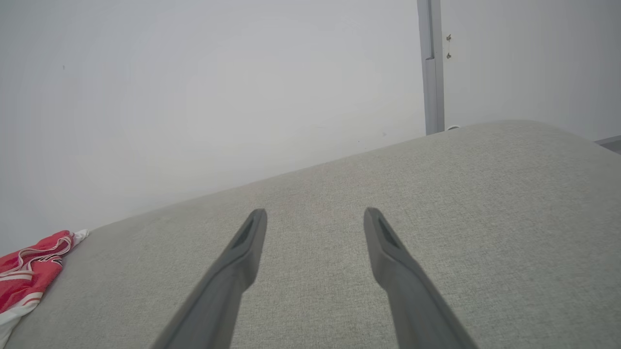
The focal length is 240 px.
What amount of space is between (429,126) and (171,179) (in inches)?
27.71

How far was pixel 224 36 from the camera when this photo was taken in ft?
1.646

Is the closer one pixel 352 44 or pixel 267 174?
pixel 352 44

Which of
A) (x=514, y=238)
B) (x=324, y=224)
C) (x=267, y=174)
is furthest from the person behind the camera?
(x=267, y=174)

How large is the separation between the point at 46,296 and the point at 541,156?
2.580 feet

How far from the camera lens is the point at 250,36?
0.501 meters

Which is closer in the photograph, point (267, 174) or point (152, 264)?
point (152, 264)

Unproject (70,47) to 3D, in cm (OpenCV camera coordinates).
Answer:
(-54.5, -28.9, 51.6)

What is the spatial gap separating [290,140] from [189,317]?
22.04 inches

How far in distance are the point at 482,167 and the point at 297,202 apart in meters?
0.255

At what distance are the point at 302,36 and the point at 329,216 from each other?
395 mm

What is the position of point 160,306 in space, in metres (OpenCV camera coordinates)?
(-0.174, 0.155, 0.275)

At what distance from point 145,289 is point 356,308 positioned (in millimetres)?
277

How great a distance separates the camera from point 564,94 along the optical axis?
0.574 m

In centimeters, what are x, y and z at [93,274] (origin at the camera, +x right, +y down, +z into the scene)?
(-35.7, 16.7, 38.3)

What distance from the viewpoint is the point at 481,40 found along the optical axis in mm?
523

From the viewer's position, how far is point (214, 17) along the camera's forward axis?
48.7 centimetres

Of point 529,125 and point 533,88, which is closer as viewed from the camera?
point 529,125

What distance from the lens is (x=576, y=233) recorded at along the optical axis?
0.199m

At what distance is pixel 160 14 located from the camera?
0.486 metres

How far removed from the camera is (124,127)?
1.962ft

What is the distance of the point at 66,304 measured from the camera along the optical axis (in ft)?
1.128

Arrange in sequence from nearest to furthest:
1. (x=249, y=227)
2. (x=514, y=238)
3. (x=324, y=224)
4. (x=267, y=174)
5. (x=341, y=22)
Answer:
(x=249, y=227) → (x=514, y=238) → (x=324, y=224) → (x=341, y=22) → (x=267, y=174)
